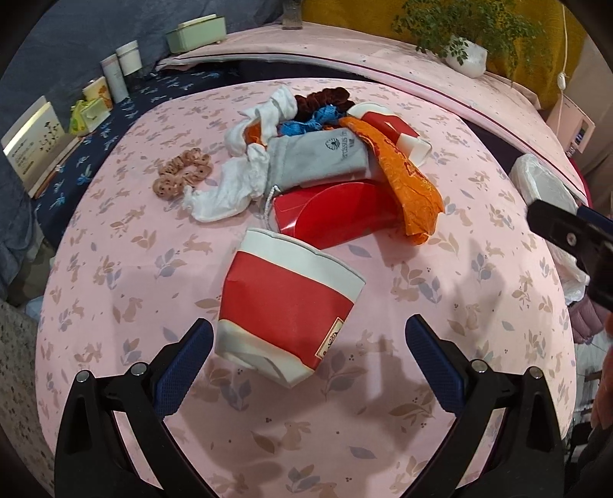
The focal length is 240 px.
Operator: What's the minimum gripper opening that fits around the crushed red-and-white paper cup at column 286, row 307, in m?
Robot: 0.074 m
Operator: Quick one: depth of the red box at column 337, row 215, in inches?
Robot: 6.9 in
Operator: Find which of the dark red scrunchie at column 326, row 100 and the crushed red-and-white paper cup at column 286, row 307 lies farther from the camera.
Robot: The dark red scrunchie
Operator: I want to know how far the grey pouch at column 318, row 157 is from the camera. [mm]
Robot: 183 mm
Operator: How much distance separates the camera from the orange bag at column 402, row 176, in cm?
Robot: 14.9 cm
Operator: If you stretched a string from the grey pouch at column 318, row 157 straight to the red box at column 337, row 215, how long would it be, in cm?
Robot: 5.2 cm
